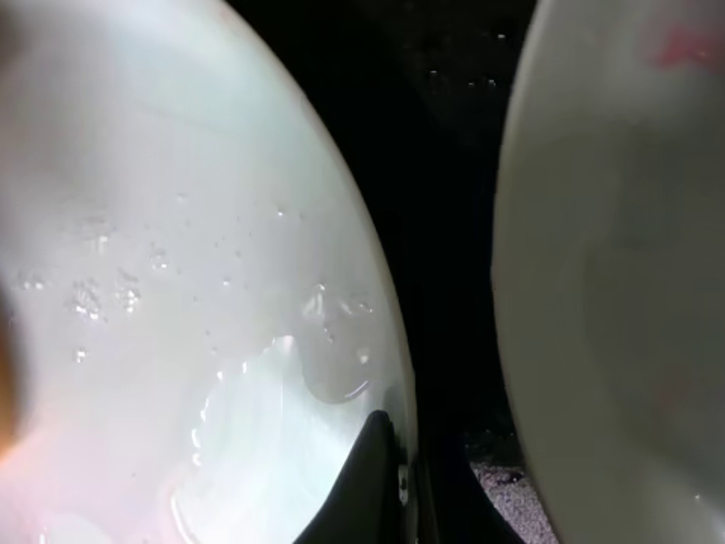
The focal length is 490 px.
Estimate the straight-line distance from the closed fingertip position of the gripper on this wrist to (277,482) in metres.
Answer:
0.035

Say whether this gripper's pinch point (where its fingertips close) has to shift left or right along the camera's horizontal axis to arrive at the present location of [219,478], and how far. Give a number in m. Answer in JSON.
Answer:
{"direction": "left", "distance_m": 0.040}

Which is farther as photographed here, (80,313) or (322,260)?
(80,313)

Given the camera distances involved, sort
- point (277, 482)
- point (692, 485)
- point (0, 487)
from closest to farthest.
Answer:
point (692, 485)
point (277, 482)
point (0, 487)

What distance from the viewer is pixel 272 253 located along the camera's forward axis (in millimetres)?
104

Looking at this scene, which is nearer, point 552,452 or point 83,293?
point 552,452

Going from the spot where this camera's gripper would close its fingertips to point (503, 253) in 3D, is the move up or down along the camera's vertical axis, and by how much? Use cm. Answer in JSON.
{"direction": "up", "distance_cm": 3.8}

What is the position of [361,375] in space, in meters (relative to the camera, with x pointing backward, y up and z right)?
(-0.099, -0.021, 0.000)

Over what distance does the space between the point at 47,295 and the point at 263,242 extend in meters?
0.070

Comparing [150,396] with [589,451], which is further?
[150,396]

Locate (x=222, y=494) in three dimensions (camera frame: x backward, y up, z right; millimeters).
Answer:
(-121, -54, -34)

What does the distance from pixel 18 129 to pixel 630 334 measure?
0.145m

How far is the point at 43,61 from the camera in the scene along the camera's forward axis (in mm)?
119

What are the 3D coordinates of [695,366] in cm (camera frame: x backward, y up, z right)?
(-7.6, -1.5, 5.4)

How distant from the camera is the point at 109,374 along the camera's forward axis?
0.433ft

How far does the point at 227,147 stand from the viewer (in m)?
0.103

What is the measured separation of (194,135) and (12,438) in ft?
0.356

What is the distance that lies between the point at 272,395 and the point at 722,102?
0.099m

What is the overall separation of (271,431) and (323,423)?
0.049ft

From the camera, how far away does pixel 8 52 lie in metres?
0.121

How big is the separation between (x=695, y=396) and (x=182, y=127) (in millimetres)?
110

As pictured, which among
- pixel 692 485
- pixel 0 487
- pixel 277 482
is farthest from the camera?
pixel 0 487

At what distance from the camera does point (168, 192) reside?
0.369 ft

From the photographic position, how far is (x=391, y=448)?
0.080m

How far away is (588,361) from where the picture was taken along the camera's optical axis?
0.080m

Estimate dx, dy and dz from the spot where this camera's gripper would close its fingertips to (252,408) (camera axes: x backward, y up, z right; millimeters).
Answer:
(-19, 3, -31)

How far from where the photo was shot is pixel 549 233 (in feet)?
0.258
